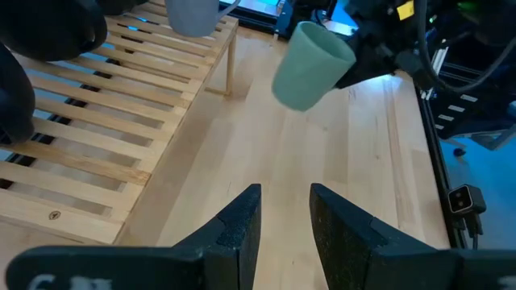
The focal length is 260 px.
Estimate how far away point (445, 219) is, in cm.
48.6
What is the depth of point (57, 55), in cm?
30.4
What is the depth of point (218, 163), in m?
0.482
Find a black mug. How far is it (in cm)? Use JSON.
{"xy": [17, 92], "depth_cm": 21.6}
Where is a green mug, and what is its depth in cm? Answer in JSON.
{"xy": [319, 59], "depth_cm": 33.8}
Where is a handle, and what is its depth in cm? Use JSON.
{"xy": [222, 13], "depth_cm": 40.5}
